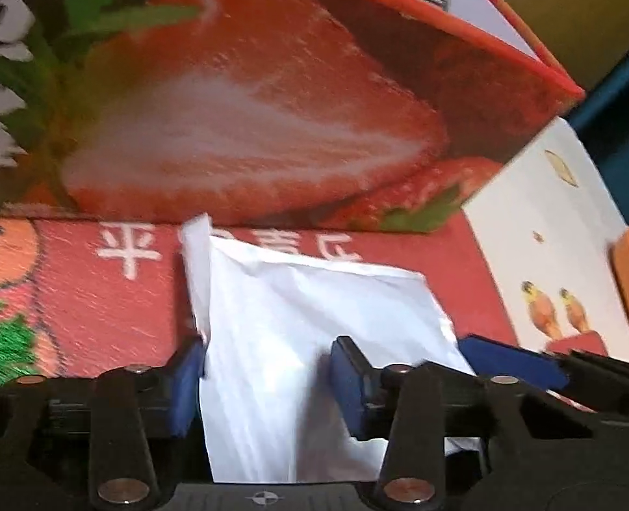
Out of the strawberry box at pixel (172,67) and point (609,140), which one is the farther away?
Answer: It's point (609,140).
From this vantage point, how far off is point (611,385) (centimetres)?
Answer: It's 19.2cm away.
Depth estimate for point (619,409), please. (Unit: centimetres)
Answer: The camera is 18.6cm from point (619,409).
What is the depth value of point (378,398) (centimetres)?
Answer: Maybe 10.3cm.
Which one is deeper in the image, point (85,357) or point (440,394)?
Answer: Point (85,357) is more distant.
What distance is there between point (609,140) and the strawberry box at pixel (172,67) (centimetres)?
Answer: That's roughly 86.8cm.
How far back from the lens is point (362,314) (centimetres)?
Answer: Point (362,314) sits about 19.1cm away.
